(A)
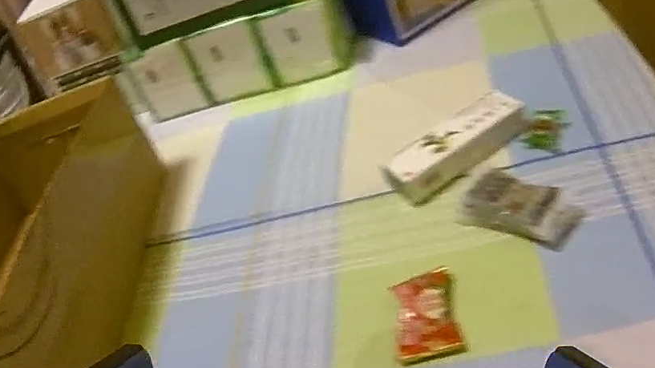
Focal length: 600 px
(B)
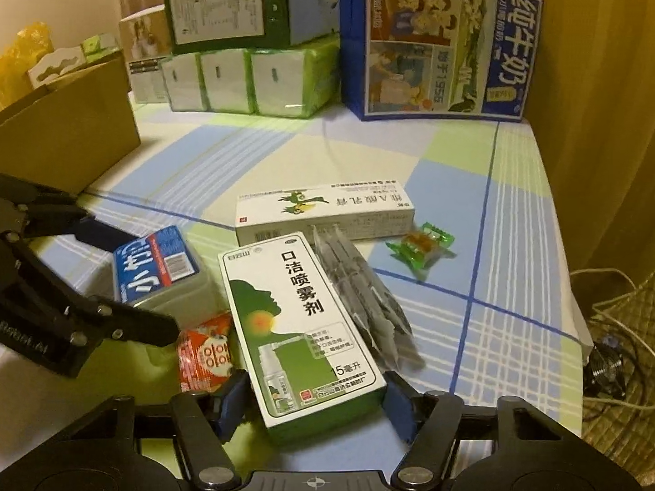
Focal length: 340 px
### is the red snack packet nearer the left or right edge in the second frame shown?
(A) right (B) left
B

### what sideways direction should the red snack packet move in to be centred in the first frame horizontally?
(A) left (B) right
A

